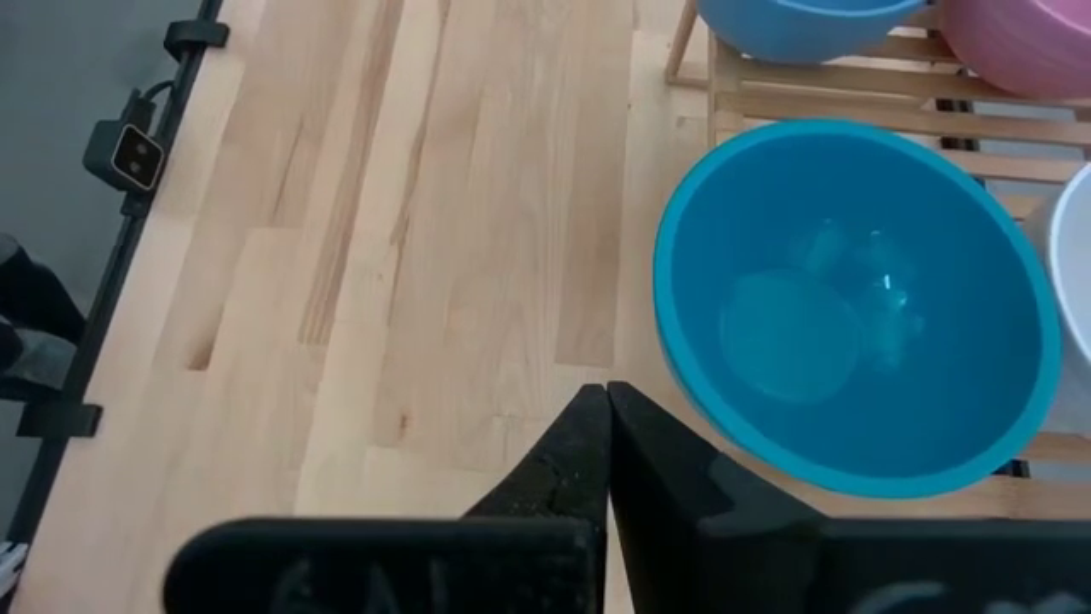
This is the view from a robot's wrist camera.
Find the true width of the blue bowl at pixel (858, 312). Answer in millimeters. ~153mm
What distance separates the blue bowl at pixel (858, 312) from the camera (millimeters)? ~269mm
